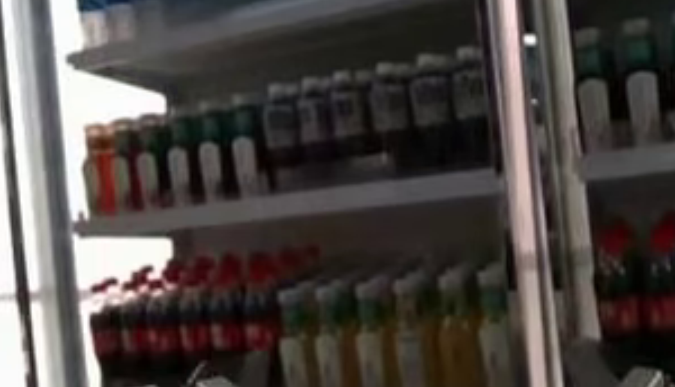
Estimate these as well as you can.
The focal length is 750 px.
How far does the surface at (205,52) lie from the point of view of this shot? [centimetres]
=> The estimated depth of the surface at (205,52) from the camera is 154.2 cm.
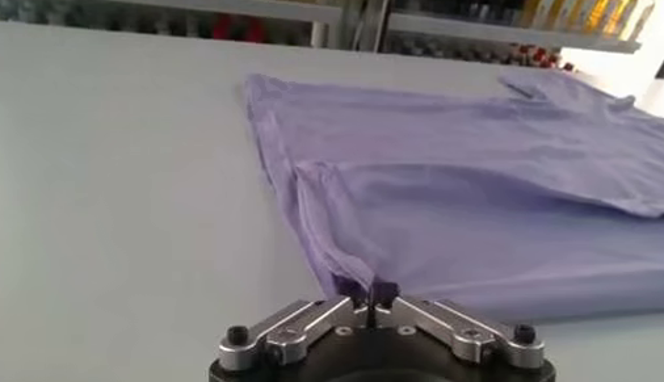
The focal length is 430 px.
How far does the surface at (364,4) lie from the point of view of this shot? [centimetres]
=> The estimated depth of the surface at (364,4) from the camera is 94.1 cm.
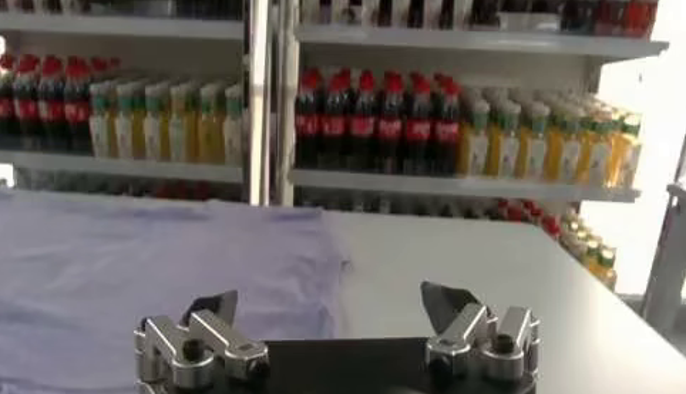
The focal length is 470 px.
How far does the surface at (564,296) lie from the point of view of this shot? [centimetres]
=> The estimated depth of the surface at (564,296) from the camera is 41.3 cm.
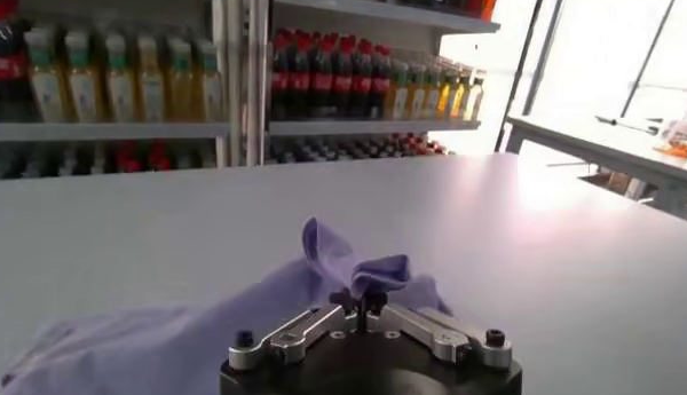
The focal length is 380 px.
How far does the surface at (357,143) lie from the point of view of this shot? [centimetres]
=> The estimated depth of the surface at (357,143) from the camera is 152.0 cm.
